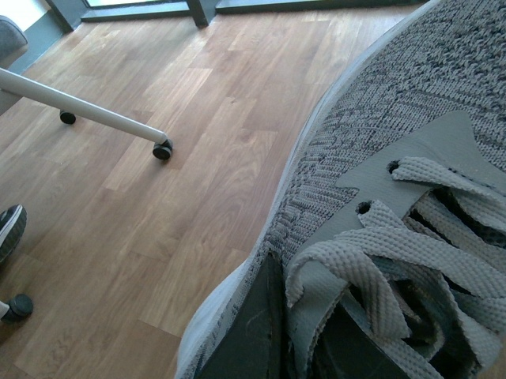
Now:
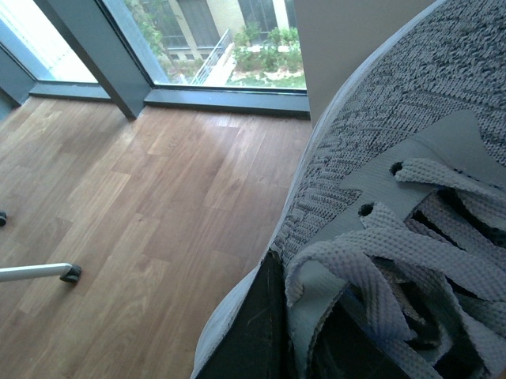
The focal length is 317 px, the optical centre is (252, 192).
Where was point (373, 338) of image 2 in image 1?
on the gripper
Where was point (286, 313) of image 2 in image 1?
on the gripper
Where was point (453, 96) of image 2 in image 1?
moved
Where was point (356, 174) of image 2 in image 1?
moved
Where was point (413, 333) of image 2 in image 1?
on the gripper
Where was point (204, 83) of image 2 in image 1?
hidden
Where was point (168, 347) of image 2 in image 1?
out of view
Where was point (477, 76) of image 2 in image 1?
moved
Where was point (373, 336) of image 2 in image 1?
on the gripper
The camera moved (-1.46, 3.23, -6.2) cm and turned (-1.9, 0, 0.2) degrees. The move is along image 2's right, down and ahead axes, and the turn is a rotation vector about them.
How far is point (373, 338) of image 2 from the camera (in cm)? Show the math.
Match in image 1: it moves with the camera, so can't triangulate
Depth by eye ≈ 7.5 cm
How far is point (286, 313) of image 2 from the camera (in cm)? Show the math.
Match in image 1: it moves with the camera, so can't triangulate
Depth by eye ≈ 7.2 cm
